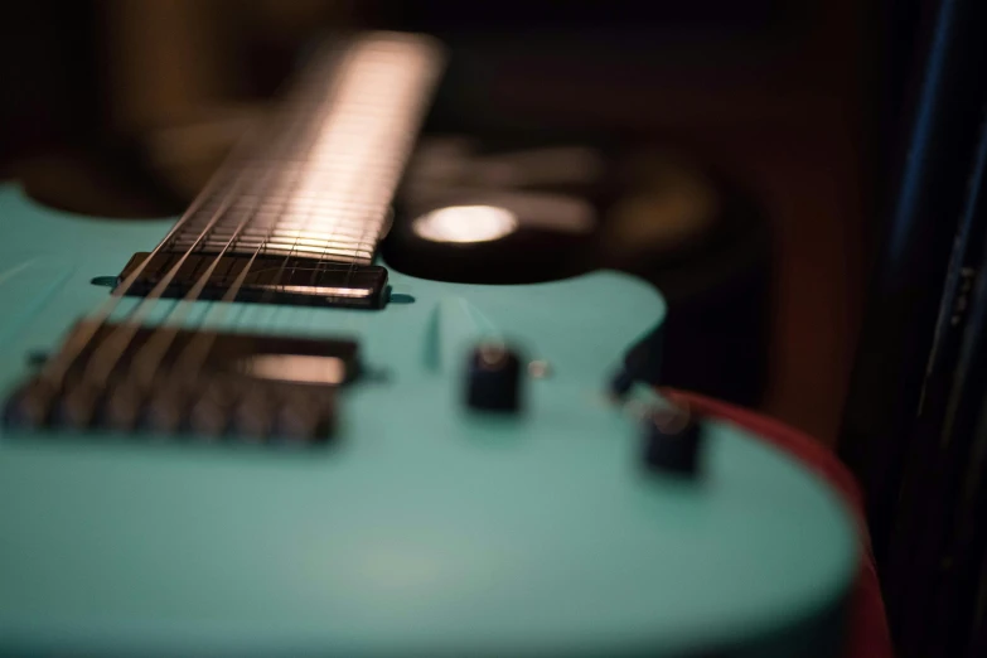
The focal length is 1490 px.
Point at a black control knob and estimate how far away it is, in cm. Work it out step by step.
Location: (673, 441)
Opposite edges: (667, 407), (680, 475)
Size in pixels = √((680 - 667)² + (475 - 407)²) = 69 px
Real size ≈ 1.9 cm
Distance = focal length · real size / size in pixels = 1490 · 1.9 / 69 = 41.0 cm
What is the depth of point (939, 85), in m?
0.53
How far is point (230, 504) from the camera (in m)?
0.40
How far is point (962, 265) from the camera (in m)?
0.54
